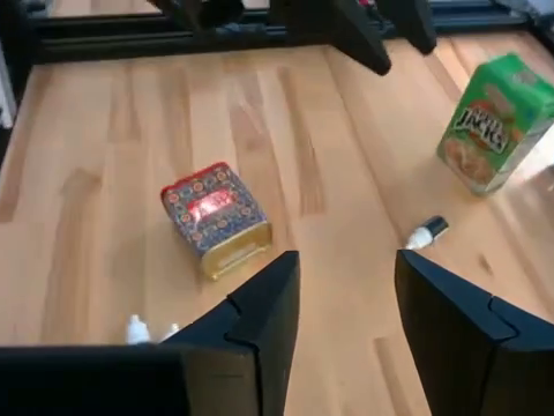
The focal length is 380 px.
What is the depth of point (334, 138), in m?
0.43
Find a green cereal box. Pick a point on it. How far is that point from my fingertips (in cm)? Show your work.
Where the fingertips would meet: at (356, 269), depth ≈ 10.9 cm
Green cereal box: at (513, 103), depth ≈ 32.5 cm
Ahead = object depth − fingertip depth = 32.5 − 10.9 = 21.6 cm
Right of the fingertips ≈ 15.7 cm
Down from the fingertips ≈ -10.7 cm
Distance = √(ahead² + right² + down²) = √(21.6² + 15.7² + (-10.7)²) = 28.8 cm
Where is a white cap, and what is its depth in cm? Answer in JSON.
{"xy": [139, 334], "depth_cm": 28.2}
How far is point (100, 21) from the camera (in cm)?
49.3
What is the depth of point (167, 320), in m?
0.30
